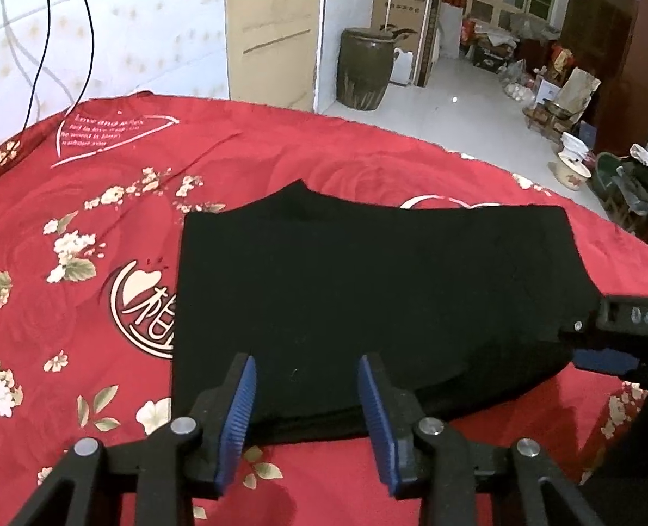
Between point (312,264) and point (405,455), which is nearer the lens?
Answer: Point (405,455).
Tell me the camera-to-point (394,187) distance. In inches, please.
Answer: 14.4in.
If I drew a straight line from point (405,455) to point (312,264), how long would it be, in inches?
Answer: 8.3in.
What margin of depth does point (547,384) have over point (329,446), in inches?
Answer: 1.3in.
